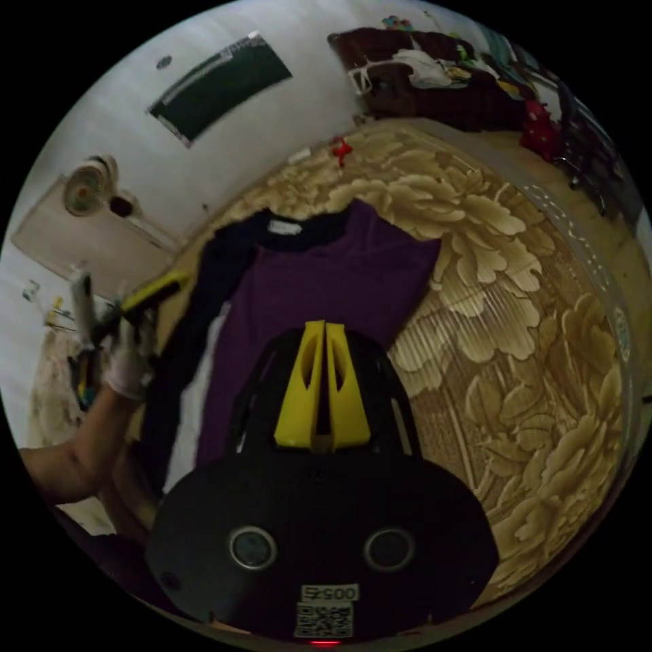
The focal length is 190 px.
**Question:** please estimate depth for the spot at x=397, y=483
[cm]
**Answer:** 4.2 centimeters

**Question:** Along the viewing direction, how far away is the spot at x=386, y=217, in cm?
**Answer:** 19.5 centimeters

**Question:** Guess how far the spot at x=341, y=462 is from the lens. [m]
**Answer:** 0.048 meters

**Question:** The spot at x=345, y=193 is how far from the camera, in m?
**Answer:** 0.233 meters

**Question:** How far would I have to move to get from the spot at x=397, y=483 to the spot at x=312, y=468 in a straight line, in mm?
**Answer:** 25 millimeters

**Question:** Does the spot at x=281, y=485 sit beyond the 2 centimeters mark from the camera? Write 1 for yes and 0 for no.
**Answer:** 1

